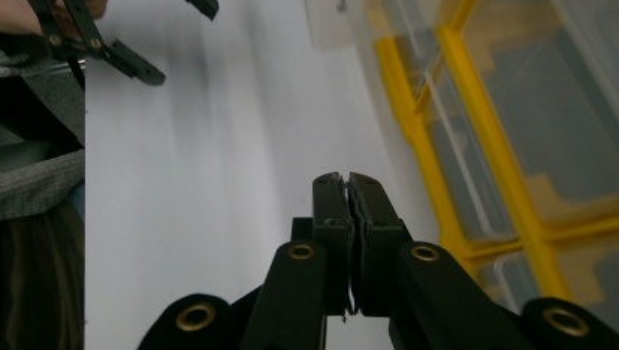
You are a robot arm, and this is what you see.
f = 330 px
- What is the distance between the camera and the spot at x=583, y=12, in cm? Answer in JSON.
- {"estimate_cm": 10.0}
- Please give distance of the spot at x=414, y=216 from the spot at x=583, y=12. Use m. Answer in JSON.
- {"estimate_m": 0.202}
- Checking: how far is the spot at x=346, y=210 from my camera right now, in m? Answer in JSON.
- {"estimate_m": 0.085}
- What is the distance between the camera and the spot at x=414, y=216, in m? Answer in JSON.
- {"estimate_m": 0.283}
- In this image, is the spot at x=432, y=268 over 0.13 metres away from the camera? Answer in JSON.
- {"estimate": false}
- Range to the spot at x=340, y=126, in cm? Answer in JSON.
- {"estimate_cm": 31.8}
